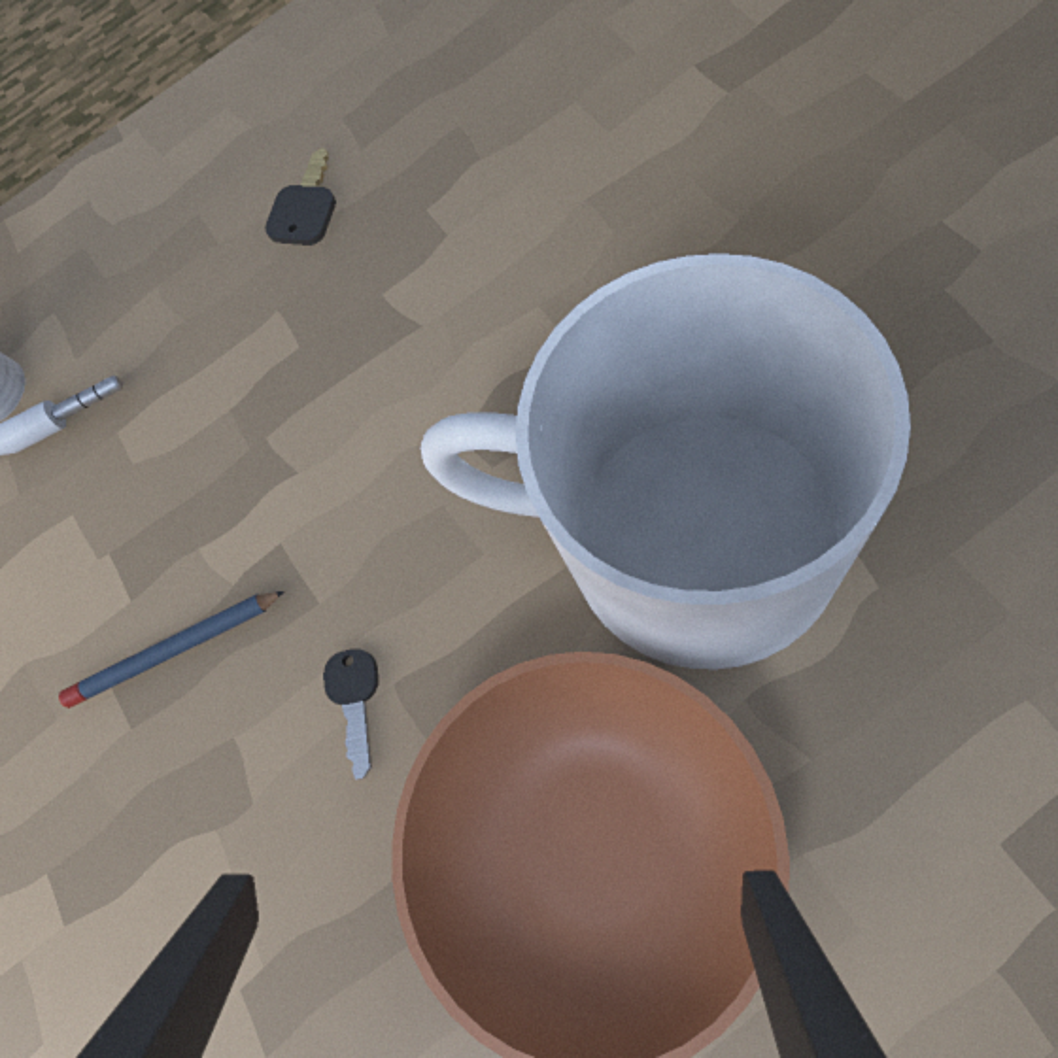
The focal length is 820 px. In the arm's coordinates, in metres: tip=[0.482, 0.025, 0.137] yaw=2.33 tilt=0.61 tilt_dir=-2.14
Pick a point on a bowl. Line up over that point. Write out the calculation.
Bowl: at (584, 860)
Where the gripper would land if it went straight down: (594, 853)
Gap right in the picture ≈ -0.002 m
Gap up in the picture ≈ -0.002 m
Picture right, in the arm's axes = (cos(yaw), sin(yaw)) = (cos(2.33), sin(2.33)) = (-0.688, 0.725)
Picture up, in the arm's axes = (-sin(yaw), cos(yaw)) = (-0.725, -0.688)
Move = gap right × picture right + gap up × picture up = -0.002 × (-0.688, 0.725) + (-0.002) × (-0.725, -0.688) = (0.003, 0.000) m
New position = tip + move = (0.482, 0.025) + (0.003, 0.000) = (0.485, 0.025) m
Length of the move = √(0.003² + 0.000²) = 0.003 m
Lined up before moving (within 0.02 m)? 0.003 < 0.02, so yes
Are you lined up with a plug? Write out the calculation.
Plug: at (50, 416)
Where the gripper would land if it went straight down: (594, 853)
Gap right in the picture ≈ -0.214 m
Gap up in the picture ≈ 0.163 m
Picture right, in the arm's axes = (cos(yaw), sin(yaw)) = (cos(2.33), sin(2.33)) = (-0.688, 0.725)
Picture up, in the arm's axes = (-sin(yaw), cos(yaw)) = (-0.725, -0.688)
Move = gap right × picture right + gap up × picture up = -0.214 × (-0.688, 0.725) + 0.163 × (-0.725, -0.688) = (0.029, -0.267) m
New position = tip + move = (0.482, 0.025) + (0.029, -0.267) = (0.511, -0.242) m
Length of the move = √(0.029² + (-0.267)²) = 0.269 m
Lined up (within 0.02 m)? 0.269 ≥ 0.02, so no
